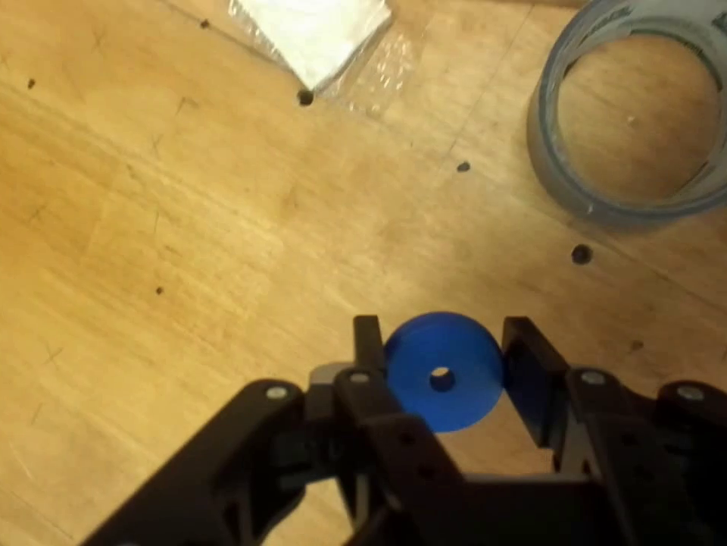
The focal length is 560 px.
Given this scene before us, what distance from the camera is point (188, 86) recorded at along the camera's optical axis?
301 millimetres

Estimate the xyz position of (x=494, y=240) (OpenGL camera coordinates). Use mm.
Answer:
(64, 16, -275)

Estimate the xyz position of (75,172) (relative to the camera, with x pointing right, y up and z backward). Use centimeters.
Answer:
(-16.8, 5.8, -31.8)

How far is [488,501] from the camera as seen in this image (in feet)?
0.279

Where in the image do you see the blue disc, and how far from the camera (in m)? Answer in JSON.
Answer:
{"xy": [444, 355], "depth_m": 0.161}

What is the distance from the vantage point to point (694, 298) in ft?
0.849

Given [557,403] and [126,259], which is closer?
[557,403]

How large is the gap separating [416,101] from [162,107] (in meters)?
0.141

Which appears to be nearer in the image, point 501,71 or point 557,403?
point 557,403

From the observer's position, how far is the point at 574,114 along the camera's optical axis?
0.864 ft

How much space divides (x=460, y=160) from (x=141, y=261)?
0.607ft

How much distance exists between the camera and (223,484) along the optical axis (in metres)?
0.091

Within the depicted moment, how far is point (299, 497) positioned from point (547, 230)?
7.59 inches

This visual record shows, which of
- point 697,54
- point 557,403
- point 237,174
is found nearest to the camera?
point 557,403

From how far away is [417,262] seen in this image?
283mm

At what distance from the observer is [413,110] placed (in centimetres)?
27.8

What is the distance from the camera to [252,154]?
29.6 cm

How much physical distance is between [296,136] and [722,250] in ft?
0.683
